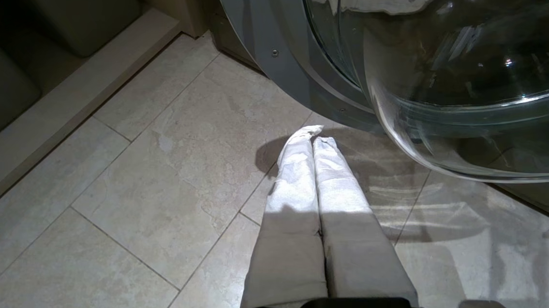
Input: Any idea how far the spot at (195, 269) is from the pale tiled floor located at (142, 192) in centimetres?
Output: 23.1 centimeters.
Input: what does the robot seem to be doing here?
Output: it seems to be working around an open washer or dryer, maybe to load or unload laundry.
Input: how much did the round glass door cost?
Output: can't tell from the photo
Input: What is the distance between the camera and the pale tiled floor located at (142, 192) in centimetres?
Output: 76.3 centimeters.
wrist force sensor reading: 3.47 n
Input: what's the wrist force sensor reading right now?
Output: the wrist force sensor reads 3.47 n.
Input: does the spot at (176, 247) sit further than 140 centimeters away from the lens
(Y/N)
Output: N.
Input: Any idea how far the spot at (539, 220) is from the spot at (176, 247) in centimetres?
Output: 85.7 centimeters.
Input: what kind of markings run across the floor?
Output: thin dark grout lines
